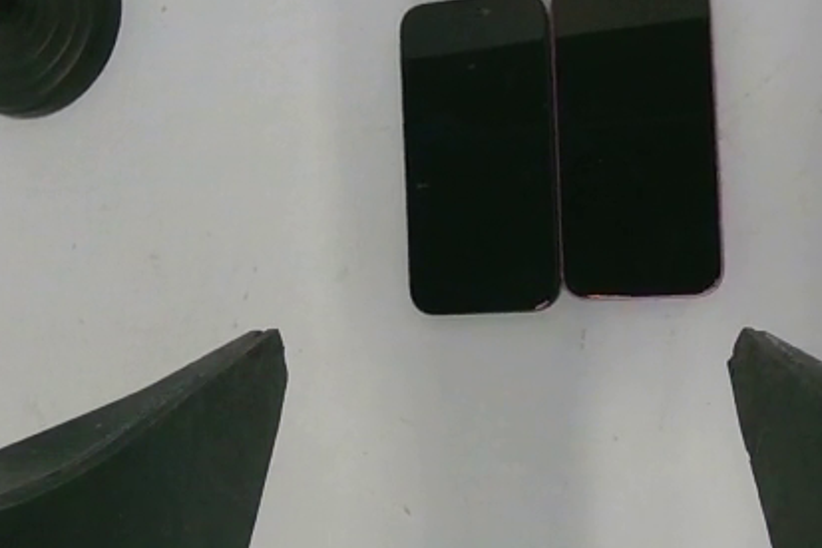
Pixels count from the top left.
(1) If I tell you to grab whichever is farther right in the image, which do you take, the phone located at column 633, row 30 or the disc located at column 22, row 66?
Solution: the phone
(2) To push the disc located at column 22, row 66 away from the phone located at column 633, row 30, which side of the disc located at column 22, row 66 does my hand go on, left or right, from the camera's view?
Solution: right
